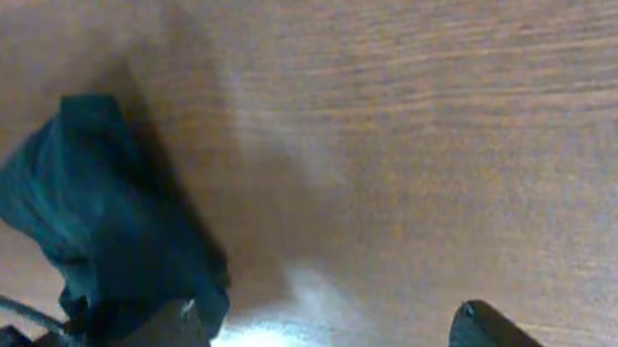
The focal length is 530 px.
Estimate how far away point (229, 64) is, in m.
0.306
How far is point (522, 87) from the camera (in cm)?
23.2
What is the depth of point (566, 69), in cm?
22.2
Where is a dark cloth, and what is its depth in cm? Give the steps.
Location: (79, 189)
Endpoints: (61, 270), (174, 193)
Apparent size = √((174 - 61)² + (270 - 193)²) = 137 px
Real size ≈ 8.4 cm
Depth = focal length × real size / apparent size = 530 × 8.4 / 137 = 32.5 cm
